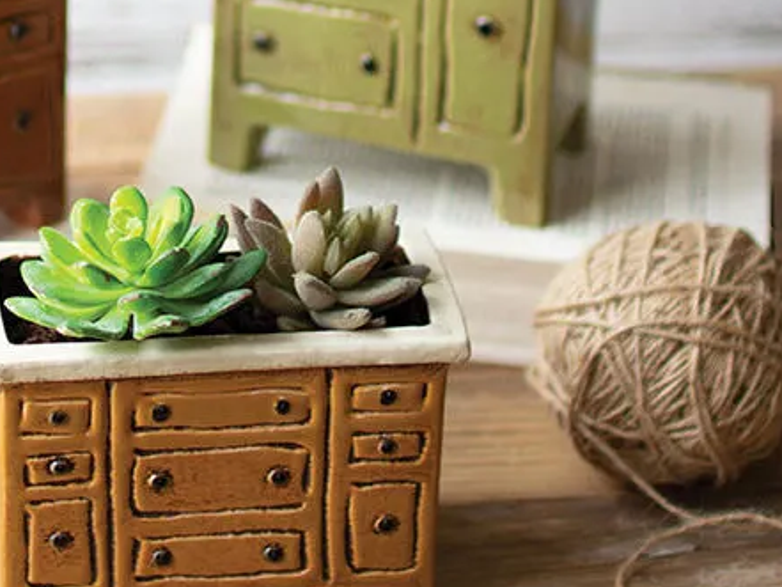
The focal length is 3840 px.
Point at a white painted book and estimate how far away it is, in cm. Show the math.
Position in the image: (456, 204)
Endpoints: (144, 183), (768, 183)
Size in the image = 768 - 144 = 624 px
True size ≈ 20.4 cm
Distance from the camera = focal length · true size / size in the image = 3840 · 20.4 / 624 = 125.5 cm
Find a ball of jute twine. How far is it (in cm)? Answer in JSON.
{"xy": [674, 350], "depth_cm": 112.2}
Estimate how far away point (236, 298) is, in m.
1.06
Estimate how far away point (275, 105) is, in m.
1.24
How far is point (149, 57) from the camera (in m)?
1.47
